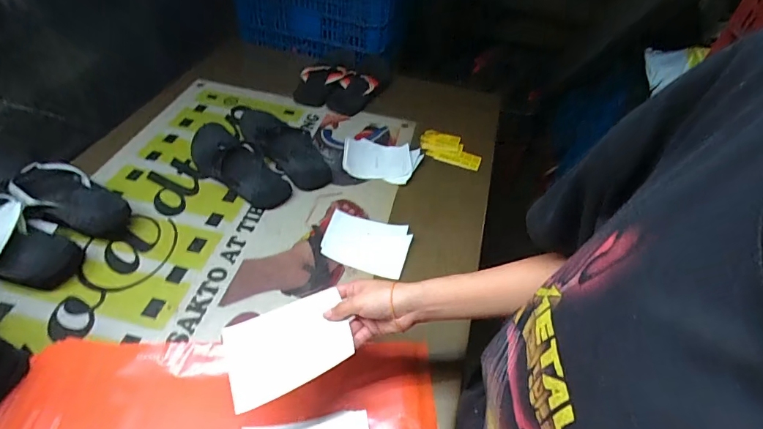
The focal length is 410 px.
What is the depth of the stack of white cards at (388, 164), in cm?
94.4
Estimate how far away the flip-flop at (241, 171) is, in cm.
86.5
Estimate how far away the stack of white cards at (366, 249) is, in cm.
78.0
